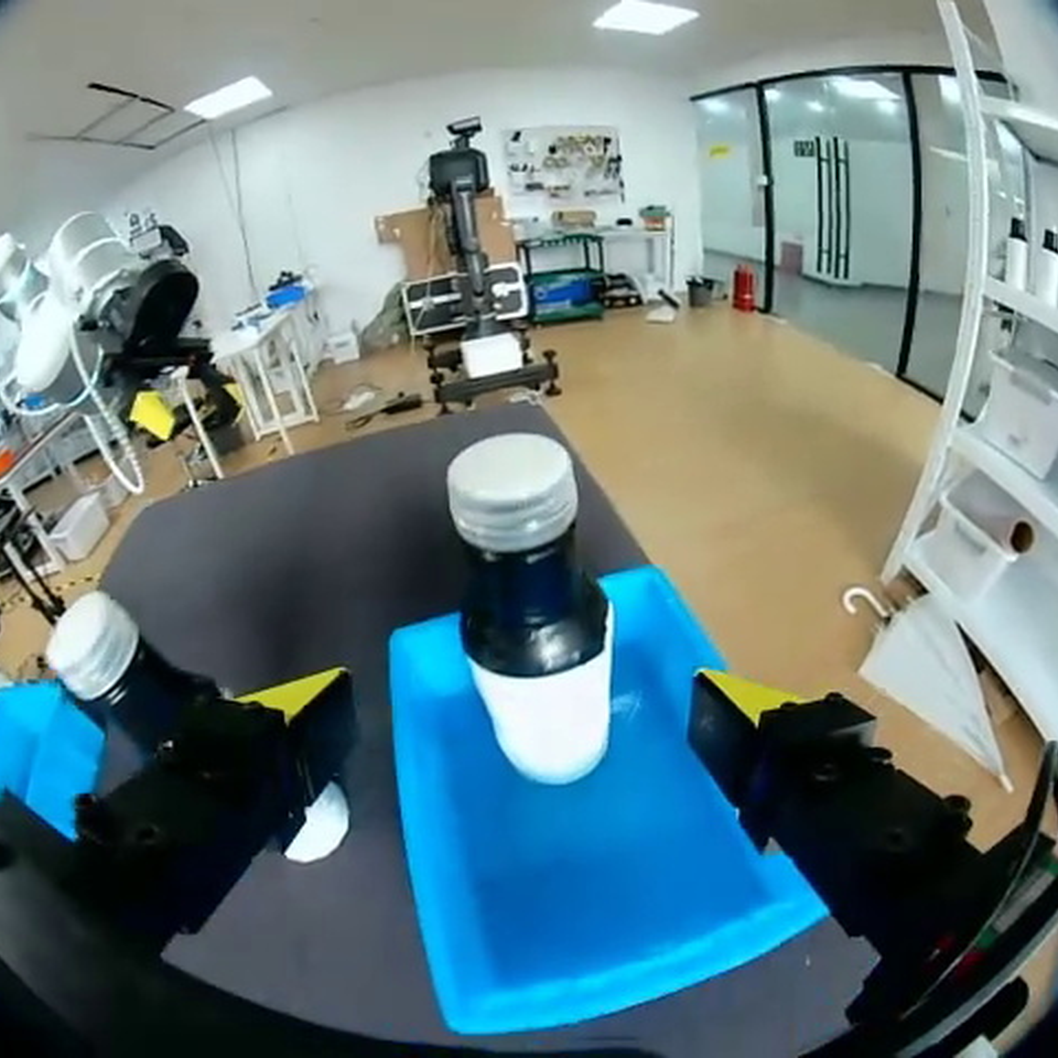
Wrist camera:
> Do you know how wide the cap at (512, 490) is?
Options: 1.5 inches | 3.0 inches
1.5 inches
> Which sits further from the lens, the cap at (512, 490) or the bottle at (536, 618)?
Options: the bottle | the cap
the bottle
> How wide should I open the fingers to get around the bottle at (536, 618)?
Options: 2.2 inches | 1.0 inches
2.2 inches
